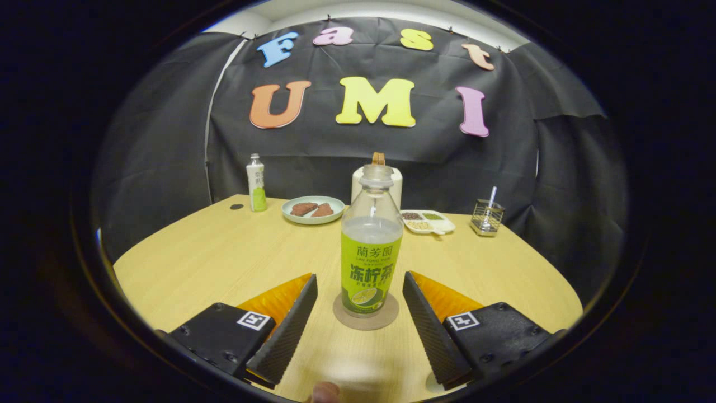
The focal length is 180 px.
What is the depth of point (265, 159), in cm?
67.0
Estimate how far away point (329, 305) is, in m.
0.20
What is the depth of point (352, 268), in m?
0.16
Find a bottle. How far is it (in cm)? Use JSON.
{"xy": [371, 235], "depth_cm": 14.6}
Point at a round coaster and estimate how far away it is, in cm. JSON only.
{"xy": [361, 323], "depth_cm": 17.4}
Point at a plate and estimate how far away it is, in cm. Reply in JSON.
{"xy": [337, 205], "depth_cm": 58.6}
